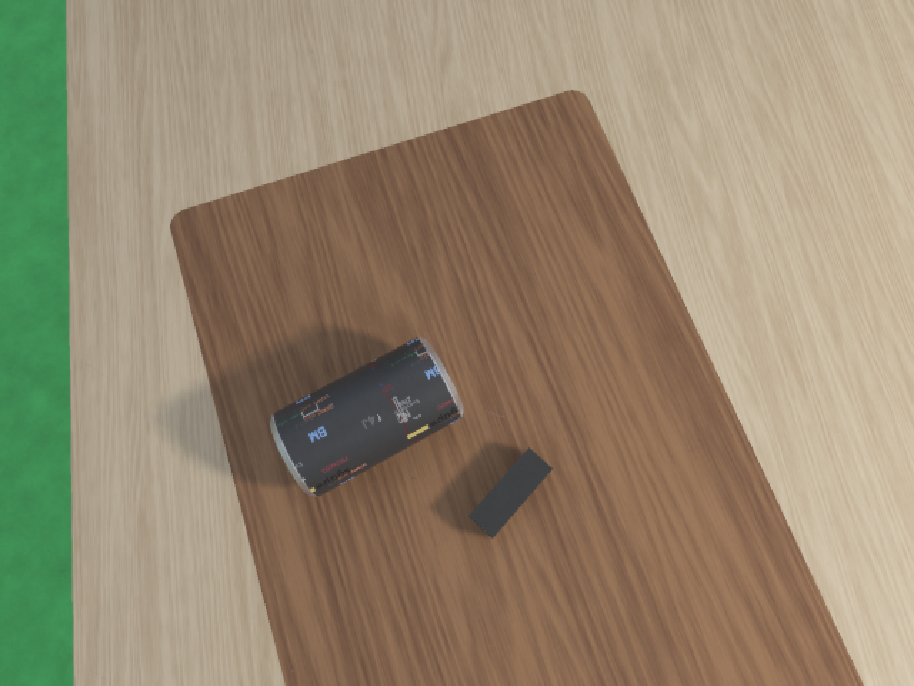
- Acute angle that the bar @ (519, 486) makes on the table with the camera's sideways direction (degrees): 48
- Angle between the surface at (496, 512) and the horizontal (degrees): 0
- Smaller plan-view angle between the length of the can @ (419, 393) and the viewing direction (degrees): 62
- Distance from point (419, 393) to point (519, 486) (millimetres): 100
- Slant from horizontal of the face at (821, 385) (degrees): 0
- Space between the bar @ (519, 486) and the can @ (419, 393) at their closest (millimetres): 50
